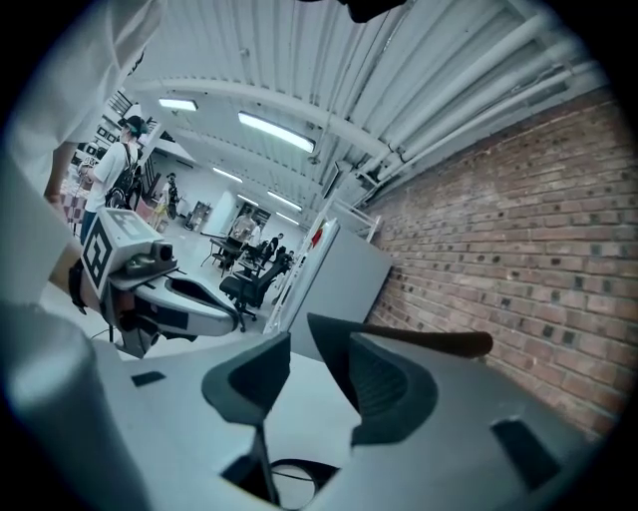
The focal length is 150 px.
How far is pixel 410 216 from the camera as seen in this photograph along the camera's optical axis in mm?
1215

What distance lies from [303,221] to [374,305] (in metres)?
3.585

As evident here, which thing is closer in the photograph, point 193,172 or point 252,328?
point 252,328

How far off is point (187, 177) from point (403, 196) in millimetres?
6186

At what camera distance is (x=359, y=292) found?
1.039 meters

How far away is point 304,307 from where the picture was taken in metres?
0.979

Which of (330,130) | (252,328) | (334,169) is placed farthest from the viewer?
(334,169)

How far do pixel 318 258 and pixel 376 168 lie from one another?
1535 millimetres

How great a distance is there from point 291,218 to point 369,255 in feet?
11.765

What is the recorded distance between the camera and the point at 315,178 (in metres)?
3.107

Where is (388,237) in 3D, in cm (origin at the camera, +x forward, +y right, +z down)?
(142.2, 69.5, -19.7)

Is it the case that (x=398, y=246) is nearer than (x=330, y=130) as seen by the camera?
Yes

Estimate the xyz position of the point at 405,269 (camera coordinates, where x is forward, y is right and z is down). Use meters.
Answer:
(1.001, 0.625, 0.096)

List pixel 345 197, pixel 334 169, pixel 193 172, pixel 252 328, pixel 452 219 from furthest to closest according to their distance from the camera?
1. pixel 193 172
2. pixel 345 197
3. pixel 334 169
4. pixel 252 328
5. pixel 452 219

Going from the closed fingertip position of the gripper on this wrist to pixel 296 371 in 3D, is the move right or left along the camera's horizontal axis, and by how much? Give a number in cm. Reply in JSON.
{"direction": "left", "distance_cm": 8.4}

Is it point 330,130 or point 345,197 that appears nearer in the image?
point 330,130

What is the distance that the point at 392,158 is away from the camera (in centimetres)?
143.0

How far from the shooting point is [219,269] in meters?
3.058

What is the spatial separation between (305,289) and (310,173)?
2857mm

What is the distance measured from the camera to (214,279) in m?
2.520

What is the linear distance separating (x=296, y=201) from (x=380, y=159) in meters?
3.053

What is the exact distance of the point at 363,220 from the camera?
1616 millimetres

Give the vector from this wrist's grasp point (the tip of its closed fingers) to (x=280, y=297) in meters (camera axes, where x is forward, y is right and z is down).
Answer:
(1.398, -0.389, 0.373)

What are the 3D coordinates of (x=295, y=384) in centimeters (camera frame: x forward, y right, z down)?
(45.4, -8.6, 47.1)

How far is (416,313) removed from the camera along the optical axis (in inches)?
29.27

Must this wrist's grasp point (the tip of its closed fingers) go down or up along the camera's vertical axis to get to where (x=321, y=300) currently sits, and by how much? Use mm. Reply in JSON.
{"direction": "down", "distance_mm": 246}

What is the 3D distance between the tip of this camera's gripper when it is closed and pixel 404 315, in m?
0.939
